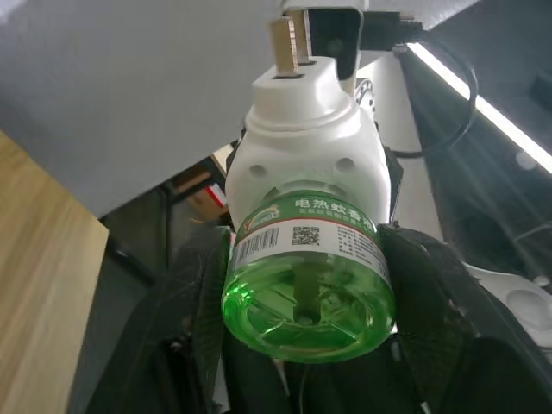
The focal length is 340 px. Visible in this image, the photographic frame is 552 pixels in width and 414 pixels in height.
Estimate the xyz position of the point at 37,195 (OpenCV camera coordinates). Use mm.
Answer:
(-291, -11, 411)

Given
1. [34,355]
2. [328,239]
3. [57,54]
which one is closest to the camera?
[328,239]

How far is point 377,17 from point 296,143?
0.374ft

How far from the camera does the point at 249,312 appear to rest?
0.270ft

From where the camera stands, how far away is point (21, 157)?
41.8 cm

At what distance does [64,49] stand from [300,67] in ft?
1.893

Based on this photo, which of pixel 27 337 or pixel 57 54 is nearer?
pixel 27 337

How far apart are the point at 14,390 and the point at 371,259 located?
33.8cm

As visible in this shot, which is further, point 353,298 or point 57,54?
point 57,54

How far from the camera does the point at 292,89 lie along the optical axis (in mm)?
89

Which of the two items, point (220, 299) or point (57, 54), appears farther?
point (57, 54)

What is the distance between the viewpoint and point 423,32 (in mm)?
174

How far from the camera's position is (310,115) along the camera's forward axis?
94 millimetres

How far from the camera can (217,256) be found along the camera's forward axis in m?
0.081

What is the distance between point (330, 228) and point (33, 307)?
36.9 centimetres

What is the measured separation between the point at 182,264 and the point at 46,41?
604 millimetres

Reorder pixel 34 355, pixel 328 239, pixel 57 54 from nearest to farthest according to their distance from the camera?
pixel 328 239 < pixel 34 355 < pixel 57 54

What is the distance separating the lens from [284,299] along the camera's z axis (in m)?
0.080

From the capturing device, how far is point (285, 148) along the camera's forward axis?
0.320ft

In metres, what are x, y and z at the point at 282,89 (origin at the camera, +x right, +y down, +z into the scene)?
(0.002, -0.030, 0.090)

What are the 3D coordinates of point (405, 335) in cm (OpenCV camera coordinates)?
(3.1, 3.1, 8.0)

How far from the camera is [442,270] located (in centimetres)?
6.9

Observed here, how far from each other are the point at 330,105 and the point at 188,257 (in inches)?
2.21
